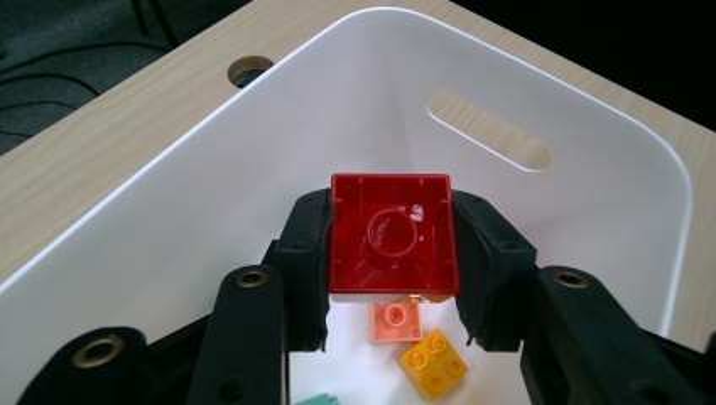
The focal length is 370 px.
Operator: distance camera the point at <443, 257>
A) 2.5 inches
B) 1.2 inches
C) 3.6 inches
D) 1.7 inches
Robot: C)
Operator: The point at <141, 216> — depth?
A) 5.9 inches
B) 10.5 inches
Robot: A)
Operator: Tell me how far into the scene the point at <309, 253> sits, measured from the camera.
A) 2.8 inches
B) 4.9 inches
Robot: A)
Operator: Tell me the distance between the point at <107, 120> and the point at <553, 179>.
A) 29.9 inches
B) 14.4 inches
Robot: B)
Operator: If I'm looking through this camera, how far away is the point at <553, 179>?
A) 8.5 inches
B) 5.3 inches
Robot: A)
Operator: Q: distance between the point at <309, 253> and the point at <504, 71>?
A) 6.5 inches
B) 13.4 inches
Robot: A)
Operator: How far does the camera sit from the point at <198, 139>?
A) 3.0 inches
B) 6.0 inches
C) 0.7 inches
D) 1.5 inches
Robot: B)
